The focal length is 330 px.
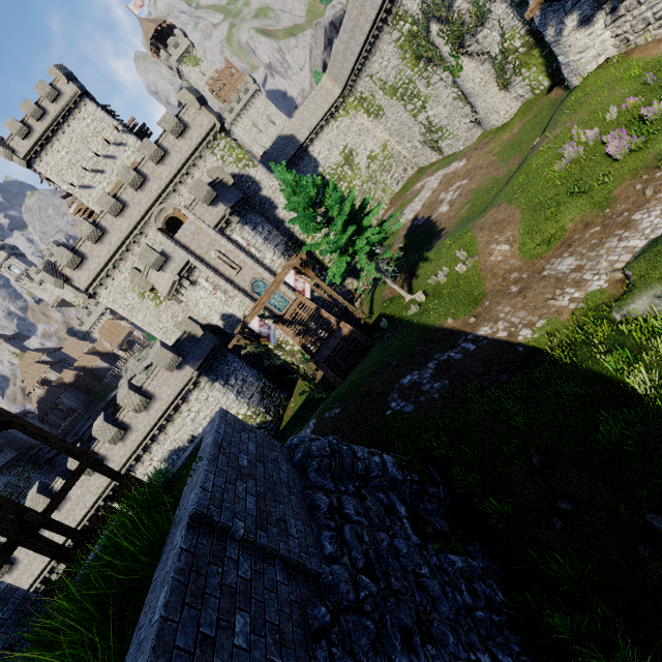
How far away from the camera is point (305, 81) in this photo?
72938mm

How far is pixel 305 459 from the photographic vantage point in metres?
7.40

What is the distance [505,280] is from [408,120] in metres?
30.9

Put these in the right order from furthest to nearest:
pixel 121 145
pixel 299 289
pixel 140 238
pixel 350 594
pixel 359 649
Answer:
pixel 121 145, pixel 140 238, pixel 299 289, pixel 350 594, pixel 359 649

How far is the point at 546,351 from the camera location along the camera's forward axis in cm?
1095

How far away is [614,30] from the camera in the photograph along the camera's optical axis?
17.3m

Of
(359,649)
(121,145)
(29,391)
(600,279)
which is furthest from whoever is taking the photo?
(29,391)

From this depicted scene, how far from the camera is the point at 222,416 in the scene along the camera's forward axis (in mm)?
6945

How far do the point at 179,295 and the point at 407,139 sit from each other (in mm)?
32105

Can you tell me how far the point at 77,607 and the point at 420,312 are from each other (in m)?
16.7

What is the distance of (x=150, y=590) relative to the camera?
3477mm

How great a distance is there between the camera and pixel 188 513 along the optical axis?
4.11 meters

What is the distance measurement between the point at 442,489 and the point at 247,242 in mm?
26385

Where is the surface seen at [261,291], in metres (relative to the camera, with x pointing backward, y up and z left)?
(-30.77, 3.70, 6.49)

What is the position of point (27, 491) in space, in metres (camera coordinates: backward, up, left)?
(-44.19, -21.47, 40.53)

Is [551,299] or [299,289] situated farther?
[299,289]

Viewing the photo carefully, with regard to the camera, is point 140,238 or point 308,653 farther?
point 140,238

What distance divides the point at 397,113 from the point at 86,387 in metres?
70.6

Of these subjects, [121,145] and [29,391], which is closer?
[121,145]

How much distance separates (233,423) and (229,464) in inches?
62.0

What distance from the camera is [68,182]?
36.8m

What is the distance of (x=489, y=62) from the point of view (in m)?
26.0

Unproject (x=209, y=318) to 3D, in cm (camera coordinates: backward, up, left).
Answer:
(-3166, 124, 1162)
